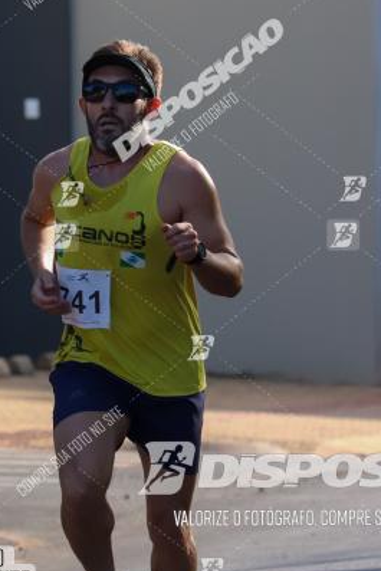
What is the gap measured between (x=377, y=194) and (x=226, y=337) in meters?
1.98

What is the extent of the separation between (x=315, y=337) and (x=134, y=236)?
52.0ft

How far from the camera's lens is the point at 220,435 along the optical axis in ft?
63.0

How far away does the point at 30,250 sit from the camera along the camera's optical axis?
8.60 metres

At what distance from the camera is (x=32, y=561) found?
13.2m

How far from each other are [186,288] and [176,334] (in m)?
0.15

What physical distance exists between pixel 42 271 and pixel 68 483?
705 millimetres

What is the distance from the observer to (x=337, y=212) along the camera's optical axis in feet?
77.6

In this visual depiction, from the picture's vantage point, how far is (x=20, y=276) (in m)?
24.9

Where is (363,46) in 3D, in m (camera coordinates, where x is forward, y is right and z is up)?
(23.60, 1.59, 2.20)

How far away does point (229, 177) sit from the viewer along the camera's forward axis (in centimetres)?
2395

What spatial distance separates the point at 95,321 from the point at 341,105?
15581mm

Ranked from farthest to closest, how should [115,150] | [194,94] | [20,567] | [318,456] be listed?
[194,94] > [318,456] > [20,567] > [115,150]

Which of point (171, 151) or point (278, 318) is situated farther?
point (278, 318)

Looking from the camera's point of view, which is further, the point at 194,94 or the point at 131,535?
the point at 194,94

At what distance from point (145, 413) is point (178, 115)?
1542 centimetres

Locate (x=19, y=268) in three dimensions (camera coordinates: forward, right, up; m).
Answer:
(24.89, -1.67, 0.17)

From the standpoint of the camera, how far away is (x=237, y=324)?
948 inches

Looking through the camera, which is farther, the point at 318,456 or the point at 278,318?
the point at 278,318

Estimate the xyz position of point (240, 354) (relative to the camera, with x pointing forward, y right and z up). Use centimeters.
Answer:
(2419, 48, -65)

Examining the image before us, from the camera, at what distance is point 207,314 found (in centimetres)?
2404

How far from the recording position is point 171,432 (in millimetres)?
8212

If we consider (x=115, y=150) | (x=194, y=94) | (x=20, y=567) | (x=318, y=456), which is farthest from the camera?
(x=194, y=94)
